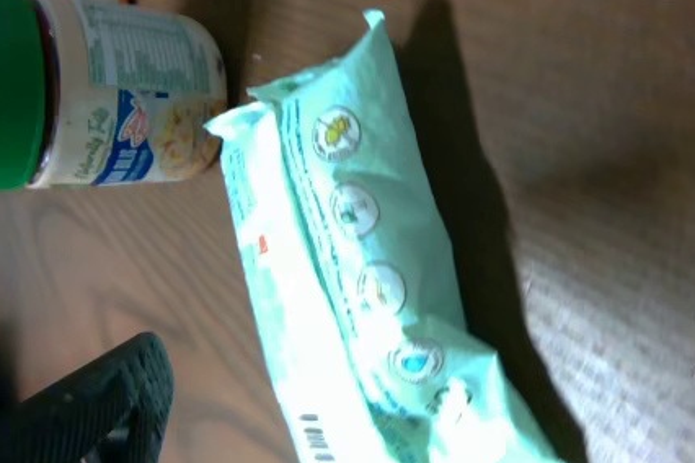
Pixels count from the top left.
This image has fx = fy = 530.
Input: How do I reposition the tool tip sideways and up or down so it's aimed at the jar at <66, 90>? In cm, please.
Output: Left: 10.6 centimetres / up: 2.8 centimetres.
Input: Side offset from my fingertips to the pale green pouch at <397, 395>? In cm, please.
Output: Left: 0.6 centimetres.
Input: How far from the camera would you say the pale green pouch at <397, 395> is? In cm, please.
Output: 12.0 centimetres.
Input: I want to know how far the jar at <66, 90> is from the camera. In cm, please.
Output: 15.6 centimetres.
